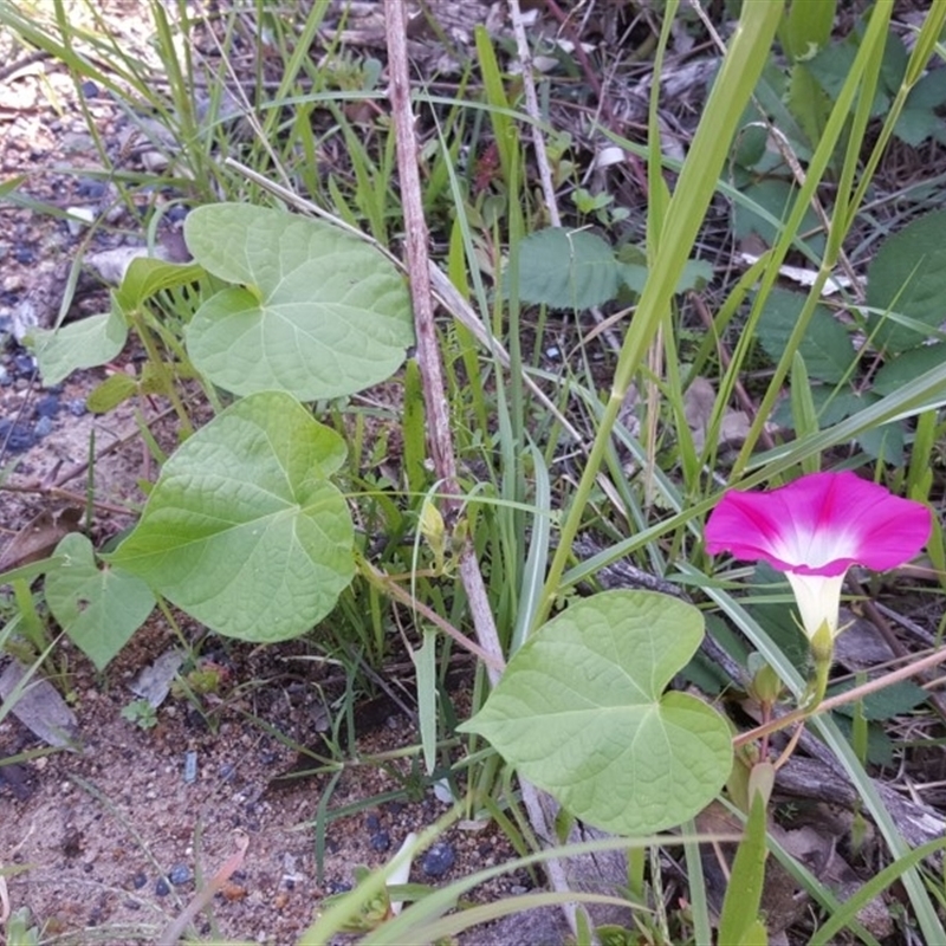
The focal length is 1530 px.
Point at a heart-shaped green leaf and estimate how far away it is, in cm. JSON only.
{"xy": [610, 714], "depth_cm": 37.3}
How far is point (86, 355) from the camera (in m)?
0.471
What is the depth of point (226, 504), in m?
0.418
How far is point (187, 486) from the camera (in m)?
0.414
